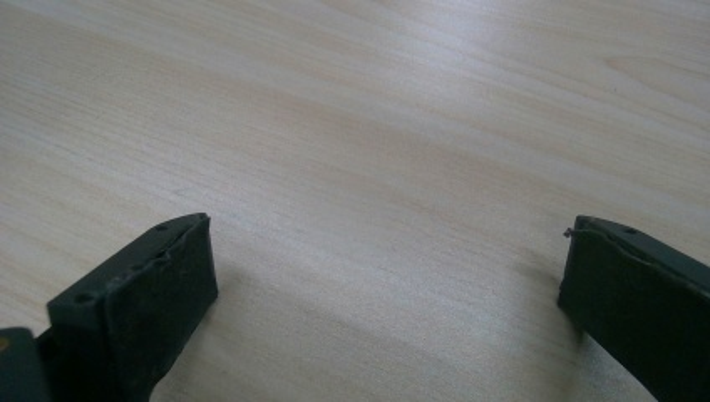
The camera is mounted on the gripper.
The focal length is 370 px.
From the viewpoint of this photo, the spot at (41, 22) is 0.146 metres away.
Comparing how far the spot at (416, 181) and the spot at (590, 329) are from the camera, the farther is the spot at (416, 181).
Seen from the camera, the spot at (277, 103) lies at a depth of 0.129 metres.
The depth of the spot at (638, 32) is 0.149 metres.
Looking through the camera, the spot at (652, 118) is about 0.129 metres away.
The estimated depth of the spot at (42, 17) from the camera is 0.147 metres.
